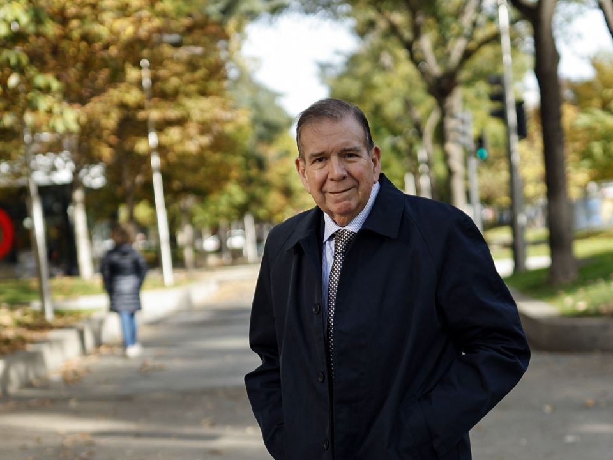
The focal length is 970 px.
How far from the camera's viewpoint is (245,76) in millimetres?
58661

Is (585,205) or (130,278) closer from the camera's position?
(130,278)

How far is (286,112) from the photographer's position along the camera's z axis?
65.6 meters

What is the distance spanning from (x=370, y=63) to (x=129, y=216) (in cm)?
1834

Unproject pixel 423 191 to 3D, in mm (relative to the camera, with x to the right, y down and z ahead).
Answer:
(7510, -2450, 62807)

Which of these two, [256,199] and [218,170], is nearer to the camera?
[218,170]

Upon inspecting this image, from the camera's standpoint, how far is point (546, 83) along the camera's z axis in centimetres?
1480

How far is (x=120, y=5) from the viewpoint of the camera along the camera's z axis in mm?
19638

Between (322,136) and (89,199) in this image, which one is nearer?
(322,136)

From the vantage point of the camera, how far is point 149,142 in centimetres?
2765

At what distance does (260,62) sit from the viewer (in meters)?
34.0

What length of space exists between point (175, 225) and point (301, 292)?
5259cm

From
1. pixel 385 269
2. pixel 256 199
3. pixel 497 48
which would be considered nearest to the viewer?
pixel 385 269

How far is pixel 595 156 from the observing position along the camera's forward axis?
115 feet

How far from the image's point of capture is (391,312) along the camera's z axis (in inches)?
103

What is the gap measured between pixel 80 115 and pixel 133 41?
7.10 ft

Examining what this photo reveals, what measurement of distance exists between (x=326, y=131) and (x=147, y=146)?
25.5 meters

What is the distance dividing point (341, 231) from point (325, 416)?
522 millimetres

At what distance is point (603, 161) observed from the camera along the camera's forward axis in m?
35.0

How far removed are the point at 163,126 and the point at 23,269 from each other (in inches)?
671

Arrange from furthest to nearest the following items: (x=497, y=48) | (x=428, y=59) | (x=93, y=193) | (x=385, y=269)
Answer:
1. (x=93, y=193)
2. (x=497, y=48)
3. (x=428, y=59)
4. (x=385, y=269)

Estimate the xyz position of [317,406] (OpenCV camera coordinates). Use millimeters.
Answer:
(31, 487, 2678)

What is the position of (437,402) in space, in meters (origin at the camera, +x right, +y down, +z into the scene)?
(0.35, 0.46, 2.59)
